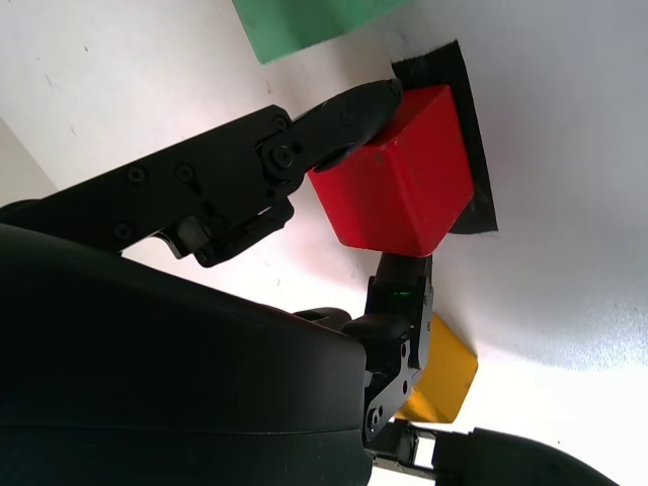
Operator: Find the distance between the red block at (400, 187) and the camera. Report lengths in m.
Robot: 0.126 metres
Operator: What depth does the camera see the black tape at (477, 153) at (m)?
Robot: 0.168 metres
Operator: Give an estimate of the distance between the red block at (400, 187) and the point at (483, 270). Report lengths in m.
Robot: 0.102 metres
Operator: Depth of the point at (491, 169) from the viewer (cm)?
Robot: 16.8 centimetres
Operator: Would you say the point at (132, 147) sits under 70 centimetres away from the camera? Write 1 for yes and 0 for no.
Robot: 1
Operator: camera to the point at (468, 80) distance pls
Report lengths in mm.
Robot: 152 millimetres
